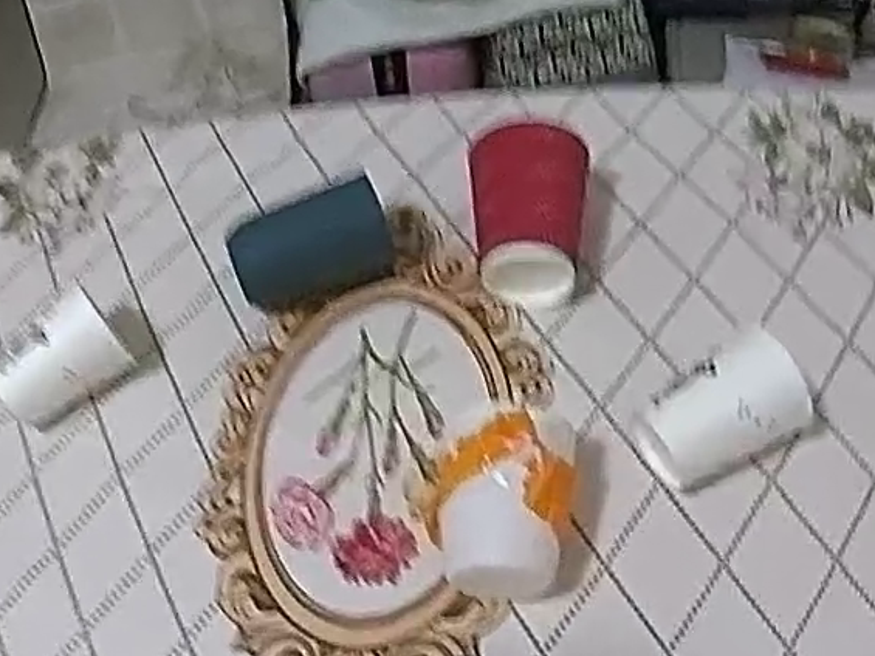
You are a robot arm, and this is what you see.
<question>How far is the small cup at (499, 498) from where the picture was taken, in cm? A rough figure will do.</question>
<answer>48 cm</answer>
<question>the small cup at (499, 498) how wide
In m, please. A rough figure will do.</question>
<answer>0.08 m</answer>
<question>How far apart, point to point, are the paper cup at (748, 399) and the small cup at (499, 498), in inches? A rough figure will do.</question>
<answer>6 in</answer>
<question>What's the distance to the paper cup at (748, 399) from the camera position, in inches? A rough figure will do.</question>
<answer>20 in</answer>
